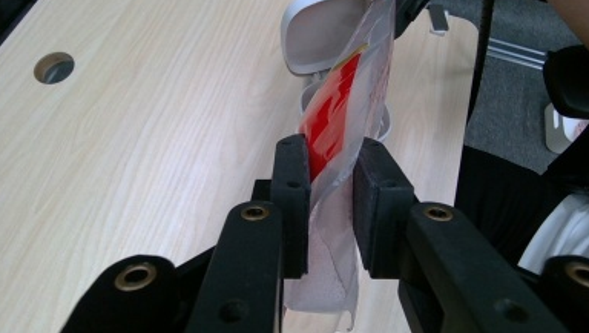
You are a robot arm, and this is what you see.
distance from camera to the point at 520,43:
1213 mm
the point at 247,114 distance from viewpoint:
404 mm
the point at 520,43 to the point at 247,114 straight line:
1279 mm
